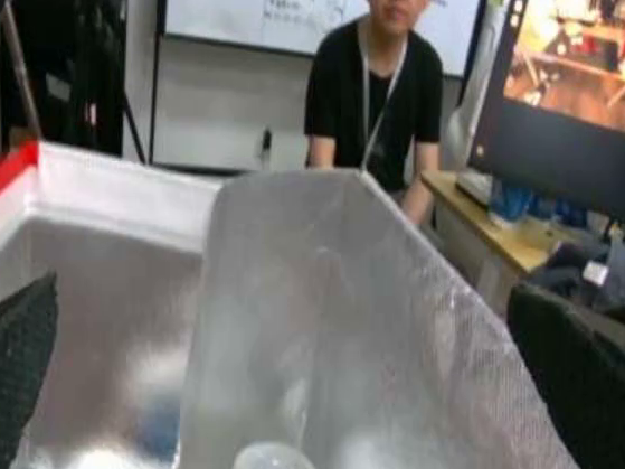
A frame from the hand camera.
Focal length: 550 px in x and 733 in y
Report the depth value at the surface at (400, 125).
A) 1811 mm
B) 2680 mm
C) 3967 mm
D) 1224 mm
A

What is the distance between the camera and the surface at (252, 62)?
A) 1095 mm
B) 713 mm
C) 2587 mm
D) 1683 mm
C

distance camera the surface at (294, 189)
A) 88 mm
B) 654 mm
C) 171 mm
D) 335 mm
D

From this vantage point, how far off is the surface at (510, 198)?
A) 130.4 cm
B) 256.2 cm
A

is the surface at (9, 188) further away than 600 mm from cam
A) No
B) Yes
A

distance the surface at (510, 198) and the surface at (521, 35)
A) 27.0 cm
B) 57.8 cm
A

